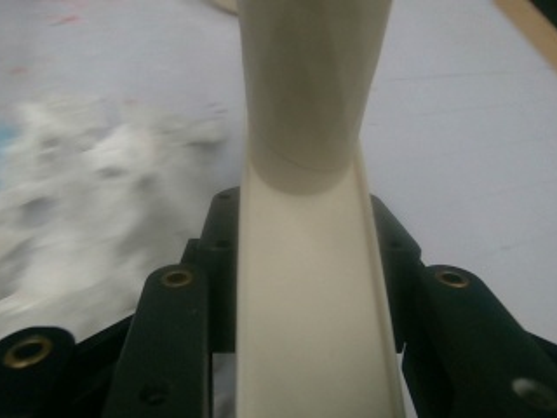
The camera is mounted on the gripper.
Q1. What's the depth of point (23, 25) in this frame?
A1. approx. 18.5 centimetres

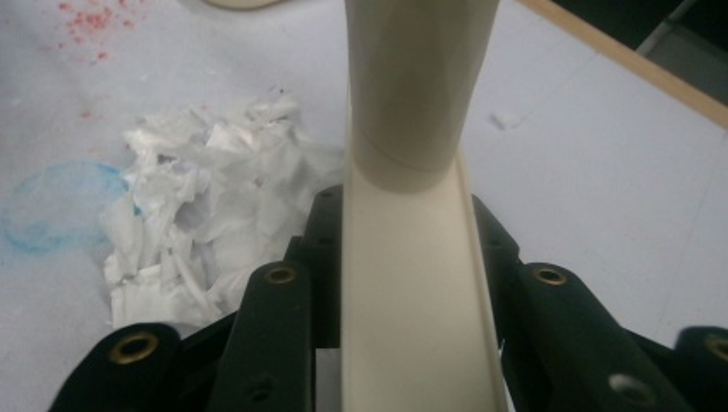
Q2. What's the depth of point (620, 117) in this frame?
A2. approx. 27.8 centimetres

